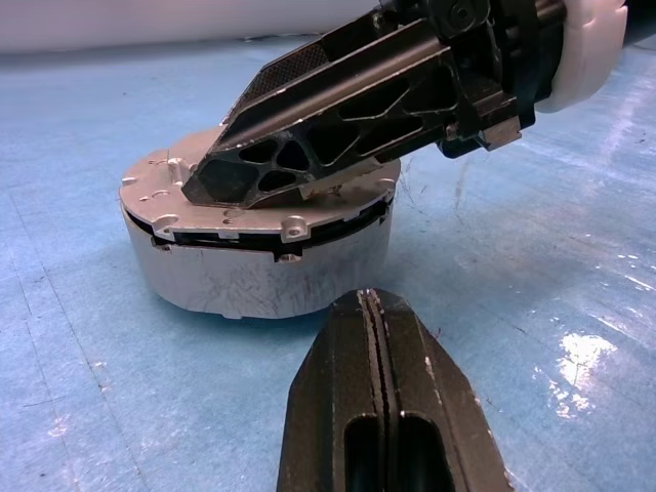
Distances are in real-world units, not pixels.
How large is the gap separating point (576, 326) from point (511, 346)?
3.0 cm

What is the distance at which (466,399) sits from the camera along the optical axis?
6.4 centimetres

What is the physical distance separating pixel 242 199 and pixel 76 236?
0.352 feet

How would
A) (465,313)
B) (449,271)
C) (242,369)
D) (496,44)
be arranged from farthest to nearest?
(449,271), (465,313), (242,369), (496,44)

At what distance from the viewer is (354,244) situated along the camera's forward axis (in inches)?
4.87

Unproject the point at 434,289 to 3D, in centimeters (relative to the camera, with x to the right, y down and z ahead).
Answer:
(4.2, 1.6, 16.1)

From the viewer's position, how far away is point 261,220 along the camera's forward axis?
0.374ft

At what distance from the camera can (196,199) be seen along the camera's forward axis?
118 millimetres

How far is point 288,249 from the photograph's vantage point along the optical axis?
0.12 meters

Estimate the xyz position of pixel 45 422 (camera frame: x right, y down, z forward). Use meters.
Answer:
(-0.076, 0.047, 0.108)

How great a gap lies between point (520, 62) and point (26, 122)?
34.2cm

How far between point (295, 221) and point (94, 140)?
230mm

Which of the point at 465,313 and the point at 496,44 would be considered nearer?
the point at 496,44

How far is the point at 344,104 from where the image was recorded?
0.327ft

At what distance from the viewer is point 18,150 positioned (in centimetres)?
25.5

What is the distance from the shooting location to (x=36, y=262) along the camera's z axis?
16.2 centimetres

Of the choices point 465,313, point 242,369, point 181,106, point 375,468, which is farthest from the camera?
point 181,106

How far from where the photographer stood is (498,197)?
0.759 ft

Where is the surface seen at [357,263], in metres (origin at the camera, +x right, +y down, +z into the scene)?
(0.009, 0.005, 0.129)

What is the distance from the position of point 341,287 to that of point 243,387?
0.139 feet

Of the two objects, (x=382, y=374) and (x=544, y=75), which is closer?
(x=382, y=374)

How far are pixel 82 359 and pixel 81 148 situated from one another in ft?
0.63

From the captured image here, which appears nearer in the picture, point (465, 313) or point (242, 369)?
point (242, 369)
